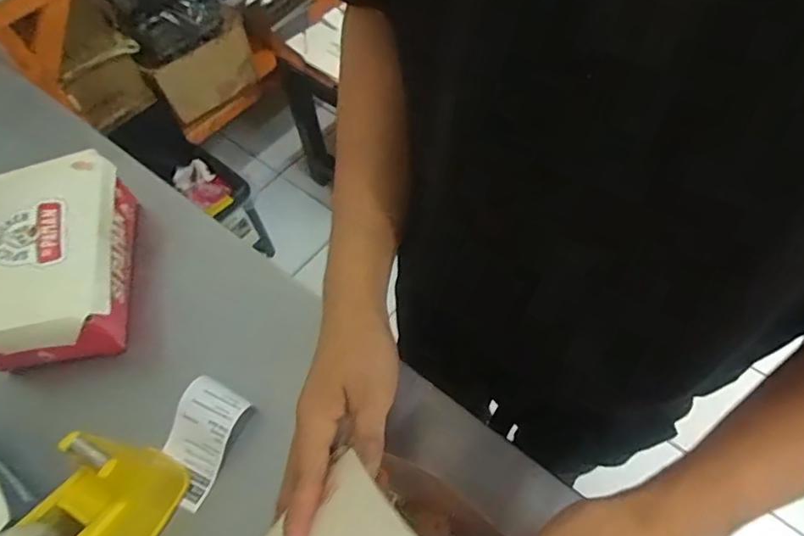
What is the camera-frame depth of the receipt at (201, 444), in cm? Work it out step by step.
Edge pixels: (236, 392), (179, 505)
Actual size parallel to the image plane ≈ 10.4 cm
Apparent size = √((236 - 179)² + (505 - 392)²) = 127 px
Focal length ≈ 530 px
Distance from the camera = focal length × actual size / apparent size = 530 × 10.4 / 127 = 43.4 cm
